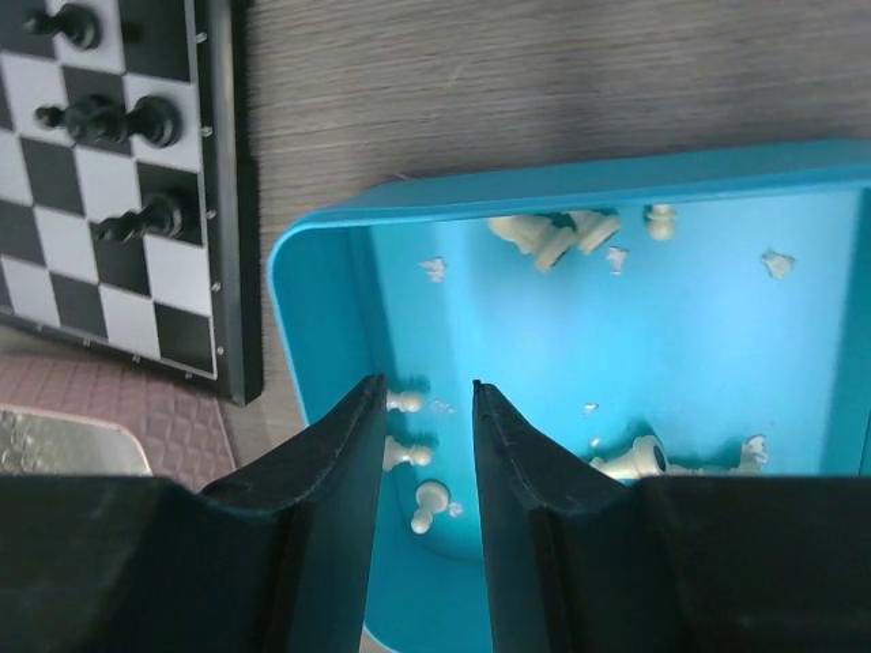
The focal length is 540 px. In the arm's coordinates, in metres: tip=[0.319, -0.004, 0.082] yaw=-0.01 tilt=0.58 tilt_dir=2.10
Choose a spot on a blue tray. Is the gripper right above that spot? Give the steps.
Blue tray: pixel (697, 350)
Spot straight below the gripper: (485, 312)
Offset right in the picture ~ 0.077 m
Offset up in the picture ~ -0.005 m
Picture right, in the arm's axes = (cos(yaw), sin(yaw)) = (cos(-0.01), sin(-0.01)) = (1.000, -0.010)
Picture up, in the arm's axes = (-sin(yaw), cos(yaw)) = (0.010, 1.000)
Move = offset right * picture right + offset up * picture up = 0.077 * (1.000, -0.010) + (-0.005) * (0.010, 1.000) = (0.077, -0.006) m
New position = tip + move = (0.319, -0.004) + (0.077, -0.006) = (0.396, -0.010) m
Length of the move = sqrt(0.077**2 + (-0.006)**2) = 0.077 m
Lined up (within 0.02 m)? 0.077 >= 0.02, so no
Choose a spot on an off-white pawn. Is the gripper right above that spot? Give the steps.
Off-white pawn: pixel (433, 497)
Spot straight below the gripper: (485, 312)
Offset right in the picture ~ -0.019 m
Offset up in the picture ~ -0.092 m
Picture right, in the arm's axes = (cos(yaw), sin(yaw)) = (cos(-0.01), sin(-0.01)) = (1.000, -0.010)
Picture up, in the arm's axes = (-sin(yaw), cos(yaw)) = (0.010, 1.000)
Move = offset right * picture right + offset up * picture up = -0.019 * (1.000, -0.010) + (-0.092) * (0.010, 1.000) = (-0.020, -0.092) m
New position = tip + move = (0.319, -0.004) + (-0.020, -0.092) = (0.299, -0.096) m
Length of the move = sqrt((-0.020)**2 + (-0.092)**2) = 0.094 m
Lined up (within 0.02 m)? 0.094 >= 0.02, so no
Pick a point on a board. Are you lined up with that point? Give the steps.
Board: pixel (165, 305)
Spot straight below the gripper: (485, 312)
Offset right in the picture ~ -0.145 m
Offset up in the picture ~ -0.009 m
Picture right, in the arm's axes = (cos(yaw), sin(yaw)) = (cos(-0.01), sin(-0.01)) = (1.000, -0.010)
Picture up, in the arm's axes = (-sin(yaw), cos(yaw)) = (0.010, 1.000)
Move = offset right * picture right + offset up * picture up = -0.145 * (1.000, -0.010) + (-0.009) * (0.010, 1.000) = (-0.145, -0.008) m
New position = tip + move = (0.319, -0.004) + (-0.145, -0.008) = (0.174, -0.012) m
Length of the move = sqrt((-0.145)**2 + (-0.008)**2) = 0.145 m
Lined up (within 0.02 m)? 0.145 >= 0.02, so no
